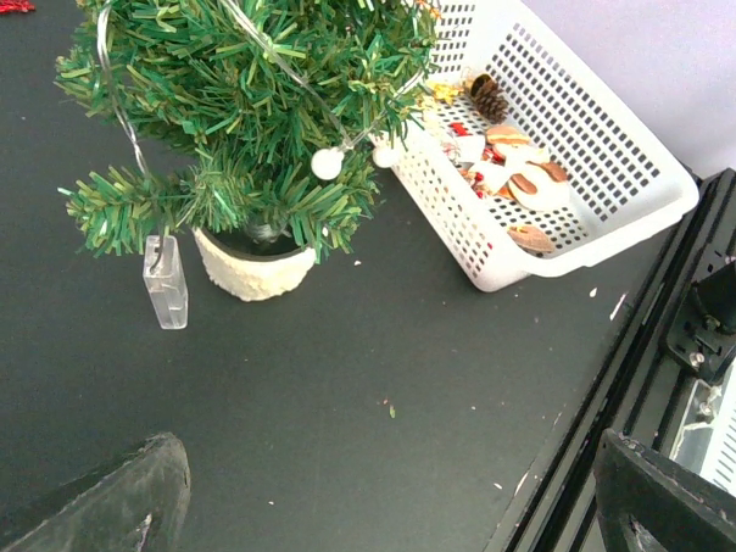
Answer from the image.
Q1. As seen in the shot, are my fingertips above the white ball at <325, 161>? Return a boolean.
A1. False.

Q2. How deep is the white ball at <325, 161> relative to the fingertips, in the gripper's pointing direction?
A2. 17.3 centimetres more.

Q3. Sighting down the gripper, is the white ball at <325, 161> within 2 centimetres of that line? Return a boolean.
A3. false

